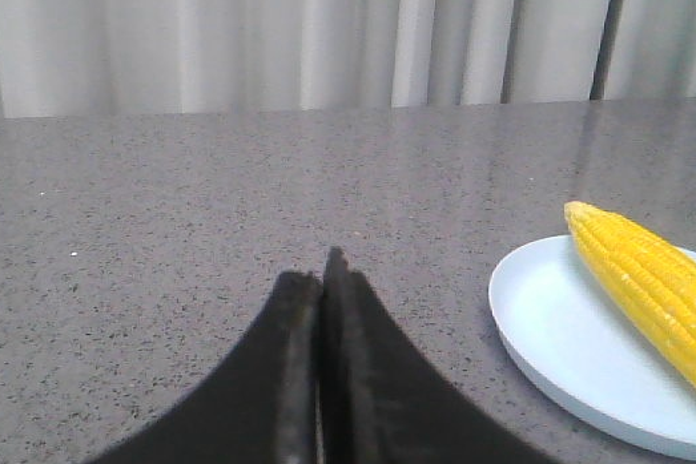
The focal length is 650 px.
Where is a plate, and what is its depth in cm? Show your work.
Location: (567, 338)
Endpoints: (503, 258), (689, 459)
Apparent size = sqrt((689 - 503)^2 + (459 - 258)^2) = 274 px
Physical size ≈ 14.8 cm
Distance = focal length * physical size / apparent size = 650 * 14.8 / 274 = 35.1 cm
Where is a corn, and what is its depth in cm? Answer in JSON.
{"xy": [694, 319], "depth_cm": 33.6}
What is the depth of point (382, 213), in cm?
51.7
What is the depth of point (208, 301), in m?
0.407
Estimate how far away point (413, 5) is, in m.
0.714
